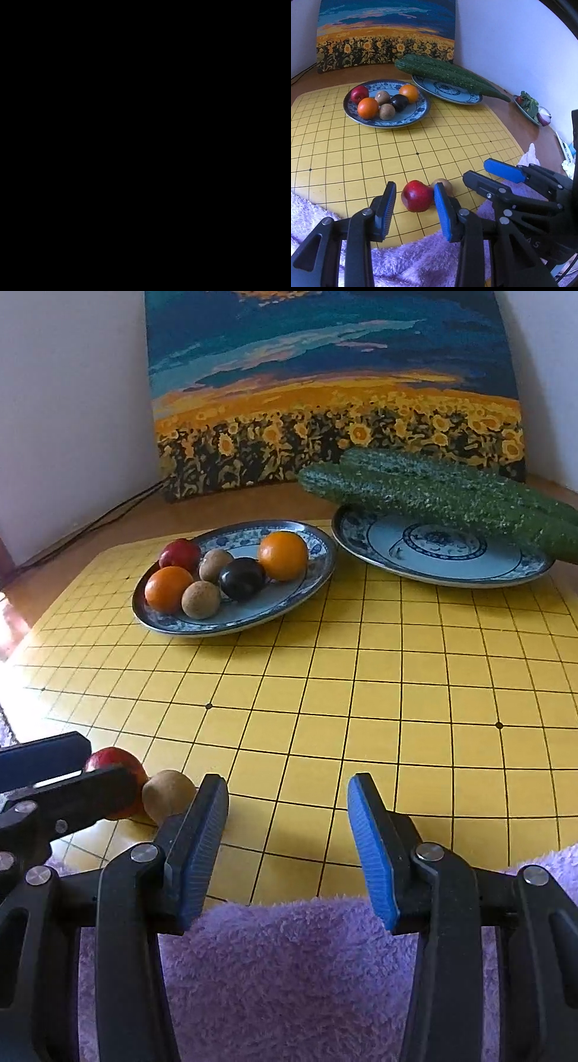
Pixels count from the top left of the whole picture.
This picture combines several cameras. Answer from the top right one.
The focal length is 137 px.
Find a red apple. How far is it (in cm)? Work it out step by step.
Position in the image: (417, 195)
Edge pixels: (402, 190), (431, 205)
Apparent size = sqrt((431 - 402)^2 + (205 - 190)^2) = 33 px
Actual size ≈ 3.0 cm
Depth = focal length * actual size / apparent size = 137 * 3.0 / 33 = 12.5 cm
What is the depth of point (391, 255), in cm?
9.0
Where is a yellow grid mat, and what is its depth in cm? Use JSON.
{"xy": [384, 154], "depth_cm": 16.8}
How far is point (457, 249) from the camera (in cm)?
9.5
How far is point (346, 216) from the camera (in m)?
0.115
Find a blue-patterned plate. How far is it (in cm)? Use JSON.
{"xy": [419, 114], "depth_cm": 21.3}
